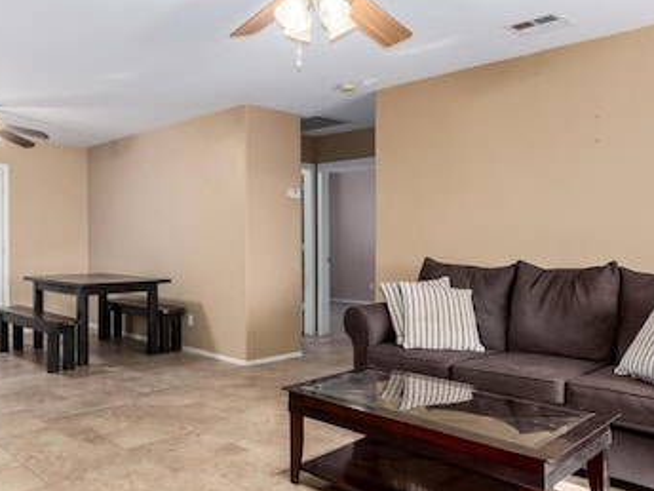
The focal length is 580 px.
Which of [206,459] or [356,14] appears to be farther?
[206,459]

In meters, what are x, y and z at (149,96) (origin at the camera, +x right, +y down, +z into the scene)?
(-1.52, -1.27, 4.81)

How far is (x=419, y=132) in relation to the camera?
4.55 m

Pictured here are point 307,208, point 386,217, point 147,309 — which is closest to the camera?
point 386,217

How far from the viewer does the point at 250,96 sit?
4922mm

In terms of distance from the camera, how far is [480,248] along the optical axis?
4241 millimetres

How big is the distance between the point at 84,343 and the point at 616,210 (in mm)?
4322

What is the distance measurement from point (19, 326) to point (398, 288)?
3.90 m

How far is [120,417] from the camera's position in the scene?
3.66 metres

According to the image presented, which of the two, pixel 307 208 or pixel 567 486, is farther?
pixel 307 208

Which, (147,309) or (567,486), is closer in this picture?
(567,486)

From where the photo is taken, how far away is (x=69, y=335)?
4.99 m

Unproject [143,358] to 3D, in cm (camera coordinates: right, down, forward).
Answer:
(-177, 109, 547)

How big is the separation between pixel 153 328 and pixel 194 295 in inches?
20.3

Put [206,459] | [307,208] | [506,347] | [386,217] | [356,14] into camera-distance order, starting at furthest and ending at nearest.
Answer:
[307,208], [386,217], [506,347], [206,459], [356,14]

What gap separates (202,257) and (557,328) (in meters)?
3.41

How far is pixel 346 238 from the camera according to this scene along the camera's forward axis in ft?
33.0

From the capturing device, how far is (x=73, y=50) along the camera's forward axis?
362cm

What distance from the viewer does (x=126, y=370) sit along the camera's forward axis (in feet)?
16.3

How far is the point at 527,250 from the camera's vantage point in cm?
401

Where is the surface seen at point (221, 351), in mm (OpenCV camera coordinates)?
(-1024, 1009, 5519)

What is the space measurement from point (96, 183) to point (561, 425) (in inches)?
253

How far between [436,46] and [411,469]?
99.4 inches
